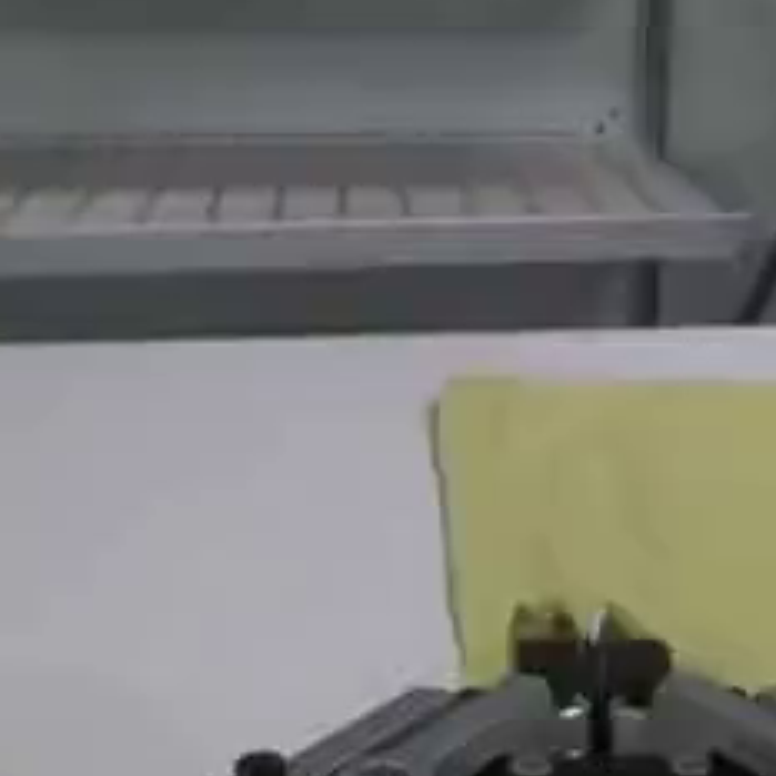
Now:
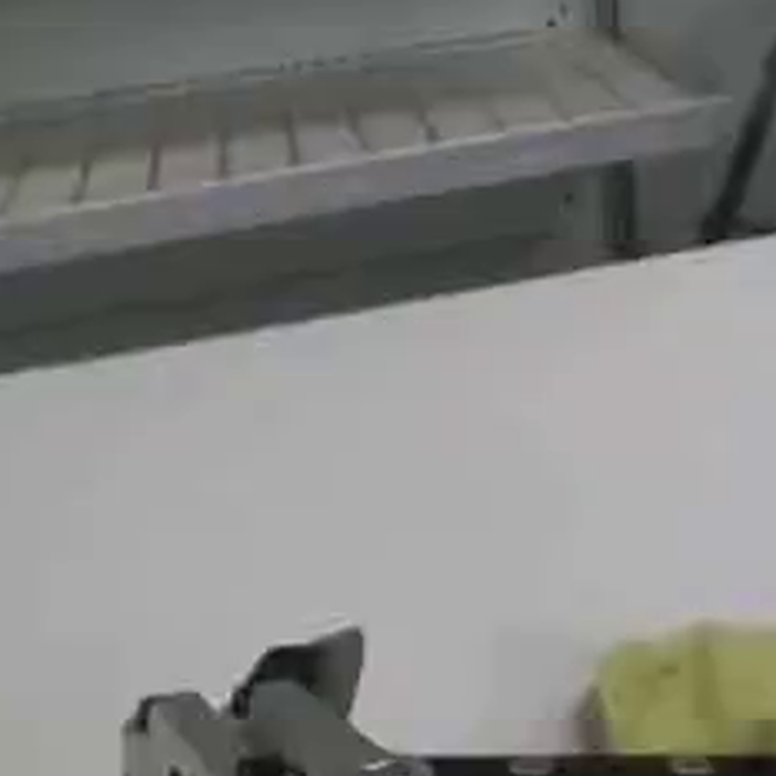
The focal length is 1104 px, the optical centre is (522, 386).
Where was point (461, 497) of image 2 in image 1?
[415, 490]
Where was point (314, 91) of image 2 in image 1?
[374, 158]
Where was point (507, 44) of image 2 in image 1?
[559, 142]
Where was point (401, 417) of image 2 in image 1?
[381, 423]
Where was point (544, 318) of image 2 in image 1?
[523, 364]
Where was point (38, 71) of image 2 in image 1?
[127, 105]
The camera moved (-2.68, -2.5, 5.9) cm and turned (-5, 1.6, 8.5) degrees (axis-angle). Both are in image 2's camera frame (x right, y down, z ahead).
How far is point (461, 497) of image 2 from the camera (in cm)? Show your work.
Match in image 1: (415, 490)
Lens distortion: small
Without the rotation = (415, 490) rotated by (5, -1.6, -8.5) degrees = (394, 411)
Parallax in y = 411 - 497 = -86 px
Pixels from centre = 411 - 386 = 25 px
Depth = (focal length × move down - pixels from centre × move ahead) / parallax = (1104 × (-2.5) - 25 × 5.9) / (-86) = (-2760 - 147.5) / (-86) = -2907.5 / (-86) = 33.8 cm
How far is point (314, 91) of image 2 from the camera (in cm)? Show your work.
Match in image 1: (374, 158)
Lens distortion: small
Without the rotation = (374, 158) rotated by (5, -1.6, -8.5) degrees = (299, 82)
Parallax in x = 299 - 314 = -15 px
Pixels from centre = 299 - 522 = -223 px
Depth = (focal length × move right - pixels from centre × move ahead) / parallax = (1104 × (-2.68) - (-223) × 5.9) / (-15) = (-2958.72 - (-1315.7)) / (-15) = -1643.02 / (-15) = 109.5 cm
